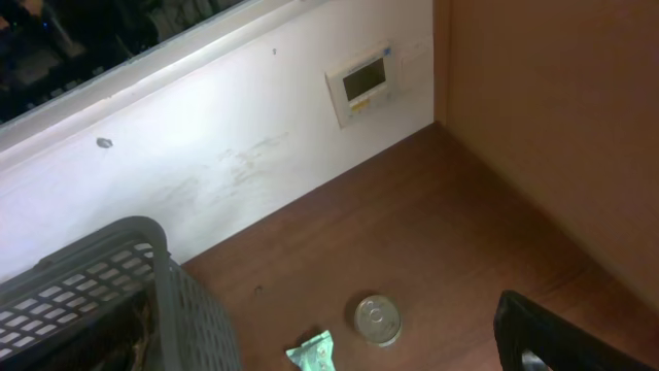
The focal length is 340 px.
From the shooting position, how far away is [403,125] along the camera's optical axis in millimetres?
734

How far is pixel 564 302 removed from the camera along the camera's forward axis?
514mm

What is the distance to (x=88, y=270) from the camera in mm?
464

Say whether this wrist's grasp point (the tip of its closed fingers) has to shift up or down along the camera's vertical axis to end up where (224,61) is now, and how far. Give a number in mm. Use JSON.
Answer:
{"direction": "up", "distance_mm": 204}

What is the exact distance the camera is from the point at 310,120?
1.982 feet

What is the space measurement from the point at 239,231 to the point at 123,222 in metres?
0.301

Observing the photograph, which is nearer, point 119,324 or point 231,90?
point 119,324

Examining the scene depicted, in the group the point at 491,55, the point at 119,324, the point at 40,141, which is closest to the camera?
the point at 119,324

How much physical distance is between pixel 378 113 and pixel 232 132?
29.3 centimetres

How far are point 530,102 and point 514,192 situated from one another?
0.205 metres

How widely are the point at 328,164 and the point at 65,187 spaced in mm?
453

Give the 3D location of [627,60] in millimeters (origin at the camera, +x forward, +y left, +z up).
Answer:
(345, -314, 129)

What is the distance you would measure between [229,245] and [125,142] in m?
0.318

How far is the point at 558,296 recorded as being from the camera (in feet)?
1.707

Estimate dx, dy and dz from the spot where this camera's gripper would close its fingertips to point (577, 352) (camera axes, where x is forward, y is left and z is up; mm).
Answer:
(-30, -49, 2)

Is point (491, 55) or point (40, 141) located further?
point (491, 55)

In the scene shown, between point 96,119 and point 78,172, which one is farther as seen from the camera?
point 78,172

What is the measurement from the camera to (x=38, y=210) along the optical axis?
19.33 inches

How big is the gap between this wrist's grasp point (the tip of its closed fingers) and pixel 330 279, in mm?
548

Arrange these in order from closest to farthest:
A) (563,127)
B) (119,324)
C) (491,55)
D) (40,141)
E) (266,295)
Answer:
1. (119,324)
2. (40,141)
3. (563,127)
4. (491,55)
5. (266,295)

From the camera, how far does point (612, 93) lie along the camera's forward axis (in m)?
0.378

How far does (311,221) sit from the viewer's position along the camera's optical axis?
70.6cm

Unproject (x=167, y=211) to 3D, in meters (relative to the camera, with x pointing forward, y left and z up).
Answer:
(0.605, 0.289, -0.050)

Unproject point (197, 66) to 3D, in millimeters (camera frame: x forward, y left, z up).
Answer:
(440, 171, 156)

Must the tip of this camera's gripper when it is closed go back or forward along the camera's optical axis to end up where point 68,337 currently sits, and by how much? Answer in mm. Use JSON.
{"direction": "back", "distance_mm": 28}

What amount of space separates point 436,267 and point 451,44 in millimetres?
395

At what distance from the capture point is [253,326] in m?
0.607
